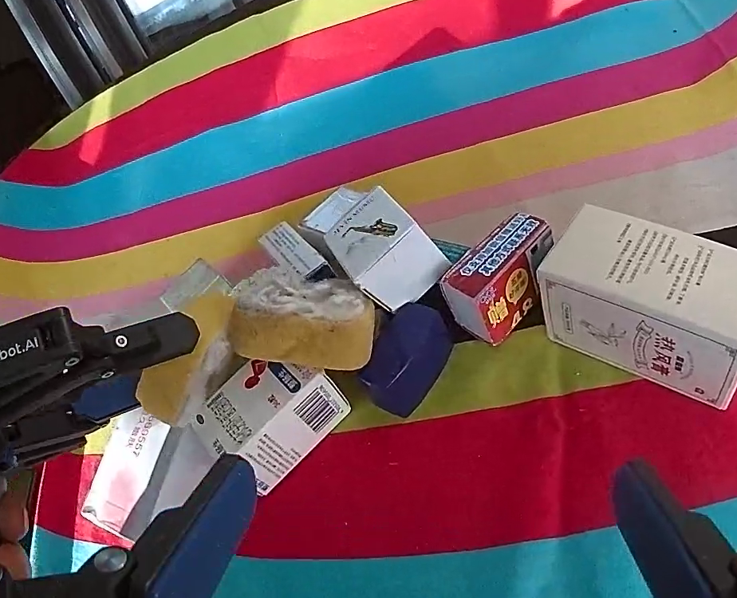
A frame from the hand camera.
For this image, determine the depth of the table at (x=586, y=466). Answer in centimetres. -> roughly 18.4 centimetres
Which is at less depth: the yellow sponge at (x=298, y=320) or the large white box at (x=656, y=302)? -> the large white box
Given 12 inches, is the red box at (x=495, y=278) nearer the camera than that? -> yes
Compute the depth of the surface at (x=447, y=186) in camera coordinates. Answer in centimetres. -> roughly 34.2 centimetres
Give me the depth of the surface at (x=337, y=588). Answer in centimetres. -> roughly 19.1 centimetres
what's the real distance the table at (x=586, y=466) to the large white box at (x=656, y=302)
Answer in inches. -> roughly 3.0 inches
